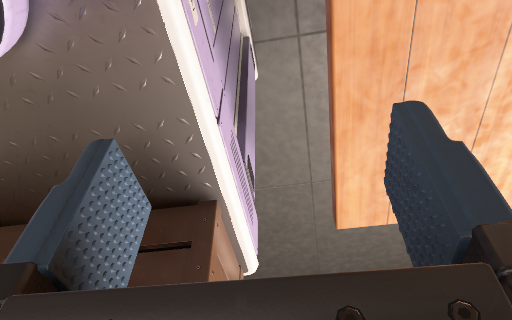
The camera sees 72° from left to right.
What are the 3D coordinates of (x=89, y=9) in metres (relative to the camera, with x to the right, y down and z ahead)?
(-0.160, -0.144, 0.338)

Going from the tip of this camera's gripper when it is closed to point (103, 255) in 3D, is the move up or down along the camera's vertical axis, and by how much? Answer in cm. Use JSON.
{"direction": "down", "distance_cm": 2.9}

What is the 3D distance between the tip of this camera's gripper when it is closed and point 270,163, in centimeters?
163.2

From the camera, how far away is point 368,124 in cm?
58.3

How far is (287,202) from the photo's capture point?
195.8cm

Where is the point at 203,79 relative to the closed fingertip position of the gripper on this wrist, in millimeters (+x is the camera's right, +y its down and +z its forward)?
(-60, -92, 269)

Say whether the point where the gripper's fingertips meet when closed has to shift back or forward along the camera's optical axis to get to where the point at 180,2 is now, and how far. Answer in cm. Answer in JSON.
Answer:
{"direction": "forward", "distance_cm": 21.3}

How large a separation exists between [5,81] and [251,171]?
1.489 feet

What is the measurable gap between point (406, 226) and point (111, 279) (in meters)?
0.095

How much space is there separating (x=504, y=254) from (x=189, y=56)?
0.352 m

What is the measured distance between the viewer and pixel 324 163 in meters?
1.761

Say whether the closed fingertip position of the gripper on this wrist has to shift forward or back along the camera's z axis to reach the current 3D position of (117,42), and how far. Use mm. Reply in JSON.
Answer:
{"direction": "forward", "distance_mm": 228}

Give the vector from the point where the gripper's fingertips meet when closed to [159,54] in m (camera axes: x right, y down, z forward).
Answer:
(-0.101, -0.111, 0.236)

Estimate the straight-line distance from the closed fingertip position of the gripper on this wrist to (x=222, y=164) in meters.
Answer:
0.349

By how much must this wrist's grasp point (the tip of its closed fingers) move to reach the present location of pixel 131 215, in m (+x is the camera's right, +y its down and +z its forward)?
(-0.046, 0.020, -0.002)

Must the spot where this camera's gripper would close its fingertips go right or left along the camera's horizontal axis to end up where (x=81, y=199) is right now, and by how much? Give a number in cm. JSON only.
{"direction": "left", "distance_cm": 5.1}

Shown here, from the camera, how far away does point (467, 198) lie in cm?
8.0

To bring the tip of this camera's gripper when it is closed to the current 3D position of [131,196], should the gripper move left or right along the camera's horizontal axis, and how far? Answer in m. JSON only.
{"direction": "left", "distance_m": 0.047}

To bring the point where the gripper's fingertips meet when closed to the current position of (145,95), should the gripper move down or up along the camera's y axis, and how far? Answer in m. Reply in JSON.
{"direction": "up", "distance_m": 0.074}

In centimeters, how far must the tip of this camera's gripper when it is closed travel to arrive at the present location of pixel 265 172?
167.4
